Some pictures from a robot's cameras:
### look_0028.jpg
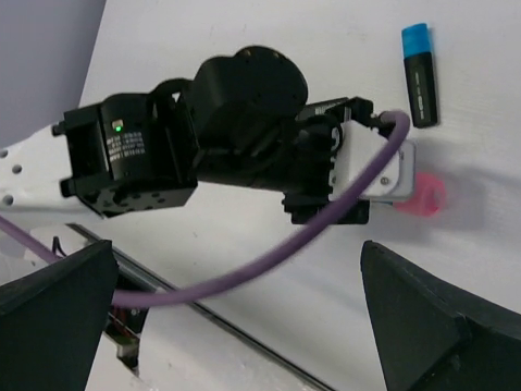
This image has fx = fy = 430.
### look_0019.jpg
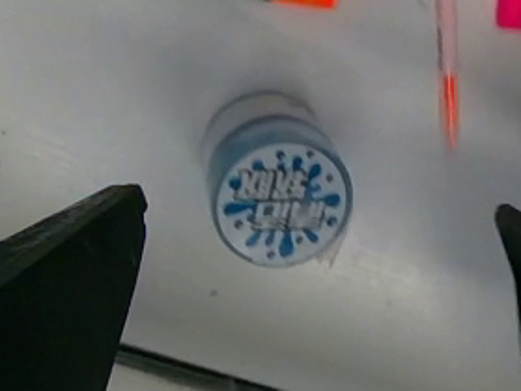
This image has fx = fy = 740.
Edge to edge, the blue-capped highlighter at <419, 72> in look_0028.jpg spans 0.028 meters.
